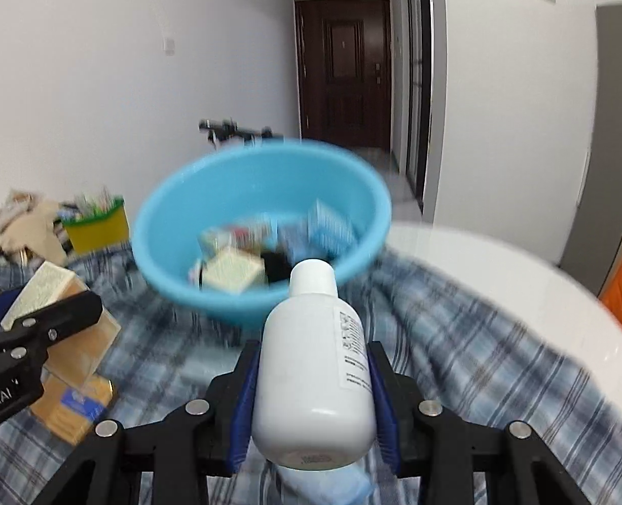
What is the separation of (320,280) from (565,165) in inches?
73.77

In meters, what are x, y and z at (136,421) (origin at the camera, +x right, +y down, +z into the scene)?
(-0.176, 0.167, 0.242)

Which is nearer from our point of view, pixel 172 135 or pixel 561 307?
pixel 561 307

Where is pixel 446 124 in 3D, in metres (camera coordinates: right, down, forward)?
(0.659, -0.633, 1.336)

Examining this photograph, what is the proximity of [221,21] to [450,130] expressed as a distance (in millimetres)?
1518

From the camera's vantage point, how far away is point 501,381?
0.26 m

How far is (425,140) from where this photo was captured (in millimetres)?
2343

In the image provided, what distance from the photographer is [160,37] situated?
102.2 centimetres

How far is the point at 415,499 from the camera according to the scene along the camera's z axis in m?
0.18

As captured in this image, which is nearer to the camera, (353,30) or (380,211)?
(380,211)

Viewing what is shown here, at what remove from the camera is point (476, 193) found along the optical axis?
1.48 m

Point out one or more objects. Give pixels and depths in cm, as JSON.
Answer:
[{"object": "white bottle", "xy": [314, 375], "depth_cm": 8.6}]

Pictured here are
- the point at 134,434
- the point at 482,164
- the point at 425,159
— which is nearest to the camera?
the point at 134,434

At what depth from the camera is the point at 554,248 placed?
1523mm

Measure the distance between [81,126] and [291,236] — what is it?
891mm

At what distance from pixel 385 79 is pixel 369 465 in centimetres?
416.0

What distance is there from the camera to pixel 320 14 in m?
3.14

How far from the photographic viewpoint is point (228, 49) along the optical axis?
5.510 feet
